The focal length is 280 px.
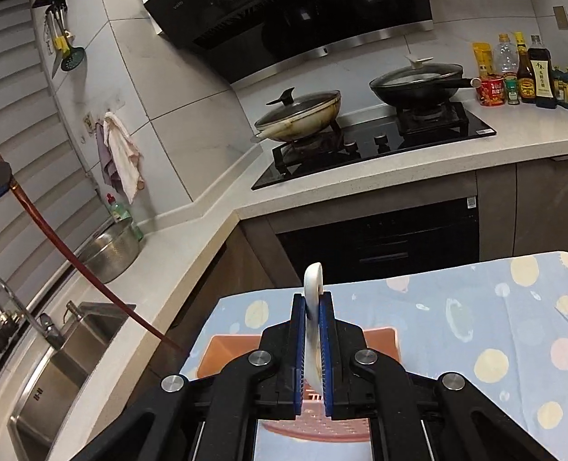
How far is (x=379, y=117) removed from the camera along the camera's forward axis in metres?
1.049

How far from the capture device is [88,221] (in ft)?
3.065

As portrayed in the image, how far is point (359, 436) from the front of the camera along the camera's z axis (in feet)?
0.781

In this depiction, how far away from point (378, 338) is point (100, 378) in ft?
1.729

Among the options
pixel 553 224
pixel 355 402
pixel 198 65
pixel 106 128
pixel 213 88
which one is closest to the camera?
pixel 355 402

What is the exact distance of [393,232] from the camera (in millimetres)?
731

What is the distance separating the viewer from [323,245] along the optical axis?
2.713 ft

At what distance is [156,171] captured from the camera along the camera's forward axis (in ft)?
2.751

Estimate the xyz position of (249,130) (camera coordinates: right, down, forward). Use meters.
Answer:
(-0.167, -0.467, 1.266)

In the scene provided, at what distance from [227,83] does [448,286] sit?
3.936 ft

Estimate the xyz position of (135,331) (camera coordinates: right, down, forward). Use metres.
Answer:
(-0.312, 0.205, 0.499)

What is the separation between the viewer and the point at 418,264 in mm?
770

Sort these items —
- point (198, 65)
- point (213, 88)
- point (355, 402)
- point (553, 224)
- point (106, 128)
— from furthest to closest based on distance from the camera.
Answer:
point (213, 88) → point (198, 65) → point (106, 128) → point (553, 224) → point (355, 402)

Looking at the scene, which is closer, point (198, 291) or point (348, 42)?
point (198, 291)

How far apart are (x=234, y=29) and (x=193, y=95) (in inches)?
11.44

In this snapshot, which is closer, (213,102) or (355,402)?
(355,402)

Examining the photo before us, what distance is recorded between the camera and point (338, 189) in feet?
2.274

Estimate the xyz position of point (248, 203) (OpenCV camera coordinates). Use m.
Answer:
(-0.103, -0.078, 0.813)

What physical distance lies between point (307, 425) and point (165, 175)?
2.674 ft

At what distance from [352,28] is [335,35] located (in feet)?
0.228

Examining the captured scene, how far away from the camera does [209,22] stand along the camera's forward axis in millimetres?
741

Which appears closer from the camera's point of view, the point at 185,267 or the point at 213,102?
the point at 185,267

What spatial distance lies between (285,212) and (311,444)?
0.610 m
